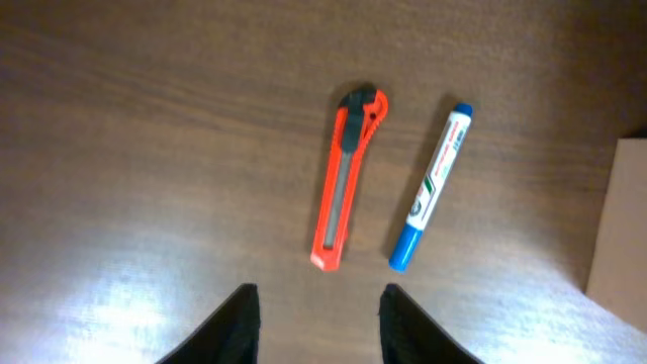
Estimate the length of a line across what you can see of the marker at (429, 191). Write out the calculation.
Actual size ≈ 13.8 cm
Endpoints: (397, 270), (466, 104)
Size in pixels = sqrt((466 - 397)^2 + (270 - 104)^2) = 180 px
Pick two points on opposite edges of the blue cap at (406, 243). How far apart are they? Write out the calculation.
Actual size ≈ 3.8 cm
Endpoints: (395, 270), (414, 228)
Size in pixels = sqrt((414 - 395)^2 + (270 - 228)^2) = 46 px
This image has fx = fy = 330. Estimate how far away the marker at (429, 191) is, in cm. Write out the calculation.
Depth = focal length * actual size / size in pixels = 330 * 13.8 / 180 = 25.3 cm
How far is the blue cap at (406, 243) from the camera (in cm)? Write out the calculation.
Depth = focal length * actual size / size in pixels = 330 * 3.8 / 46 = 27.3 cm
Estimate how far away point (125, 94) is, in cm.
26.3
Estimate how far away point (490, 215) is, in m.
0.267
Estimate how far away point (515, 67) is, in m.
0.252
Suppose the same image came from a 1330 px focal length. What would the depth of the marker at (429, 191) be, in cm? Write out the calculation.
Depth = focal length * actual size / size in pixels = 1330 * 13.8 / 180 = 102.0 cm
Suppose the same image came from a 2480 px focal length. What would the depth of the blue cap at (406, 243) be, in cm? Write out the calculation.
Depth = focal length * actual size / size in pixels = 2480 * 3.8 / 46 = 204.9 cm
